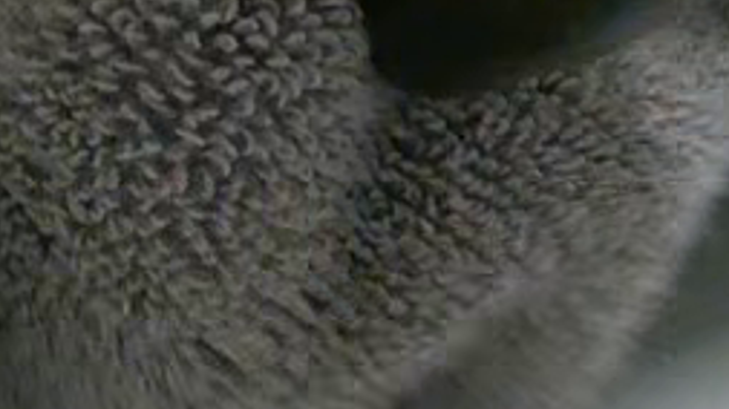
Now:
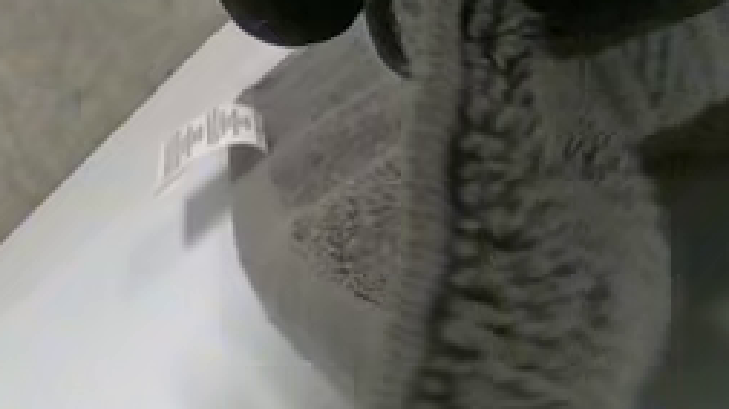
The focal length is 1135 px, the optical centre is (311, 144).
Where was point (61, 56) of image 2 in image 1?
out of view
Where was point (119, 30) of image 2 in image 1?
out of view
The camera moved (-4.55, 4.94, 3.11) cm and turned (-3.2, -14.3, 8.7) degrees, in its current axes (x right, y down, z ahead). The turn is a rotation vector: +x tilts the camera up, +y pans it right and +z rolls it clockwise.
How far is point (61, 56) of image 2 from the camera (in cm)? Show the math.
Match in image 1: out of view, so can't triangulate
Estimated depth ~ 64.0 cm
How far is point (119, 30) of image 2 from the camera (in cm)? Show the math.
Match in image 1: out of view, so can't triangulate
Estimated depth ~ 64.7 cm
